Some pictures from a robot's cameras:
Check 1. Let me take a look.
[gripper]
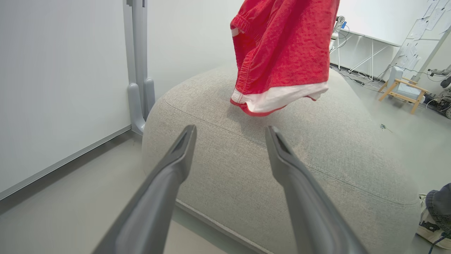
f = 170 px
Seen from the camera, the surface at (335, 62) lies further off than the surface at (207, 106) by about 2820 millimeters.
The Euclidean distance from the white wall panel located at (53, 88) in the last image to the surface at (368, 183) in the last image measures 646 millimeters.
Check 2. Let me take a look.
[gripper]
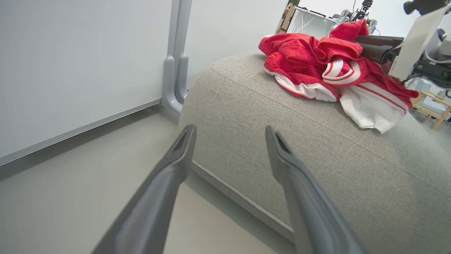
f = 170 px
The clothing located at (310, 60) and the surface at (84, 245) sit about 537 millimeters from each other.
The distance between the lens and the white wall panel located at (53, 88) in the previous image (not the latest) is 369 millimeters.
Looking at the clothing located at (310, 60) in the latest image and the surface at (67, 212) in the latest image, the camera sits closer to the clothing located at (310, 60) in the latest image.
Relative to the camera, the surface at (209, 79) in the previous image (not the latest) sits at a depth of 421 millimeters.
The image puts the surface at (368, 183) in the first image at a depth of 259 millimeters.
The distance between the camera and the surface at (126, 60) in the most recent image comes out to 447 millimeters.
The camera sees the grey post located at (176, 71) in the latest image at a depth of 624 millimeters.
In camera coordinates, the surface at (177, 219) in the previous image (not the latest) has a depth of 463 millimeters.
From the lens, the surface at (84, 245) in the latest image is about 307 millimeters away.
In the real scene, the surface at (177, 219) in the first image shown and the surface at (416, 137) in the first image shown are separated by 1970 millimeters, point to point.
